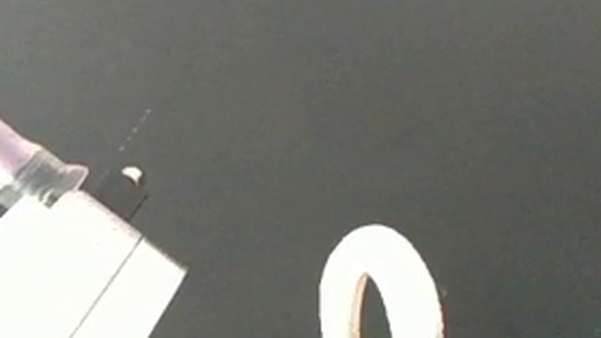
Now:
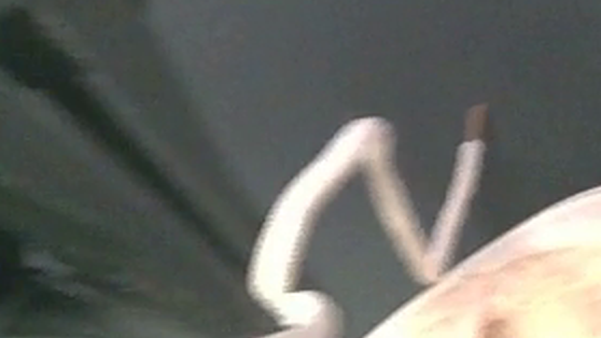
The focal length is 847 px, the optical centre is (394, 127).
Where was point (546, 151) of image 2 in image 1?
out of view
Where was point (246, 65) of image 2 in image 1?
out of view
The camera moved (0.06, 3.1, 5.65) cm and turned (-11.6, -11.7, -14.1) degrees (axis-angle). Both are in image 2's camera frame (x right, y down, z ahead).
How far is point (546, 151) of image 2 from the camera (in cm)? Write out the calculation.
In image 1: out of view, so can't triangulate
Estimated depth ≈ 29.3 cm
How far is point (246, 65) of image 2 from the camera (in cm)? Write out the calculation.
In image 1: out of view, so can't triangulate
Estimated depth ≈ 37.6 cm
